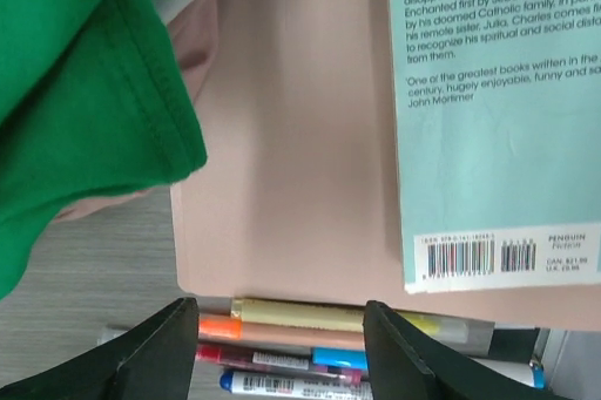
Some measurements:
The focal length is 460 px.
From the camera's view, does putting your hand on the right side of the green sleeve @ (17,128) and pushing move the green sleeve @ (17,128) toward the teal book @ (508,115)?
no
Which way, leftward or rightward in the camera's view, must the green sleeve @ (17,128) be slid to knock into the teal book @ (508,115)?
rightward
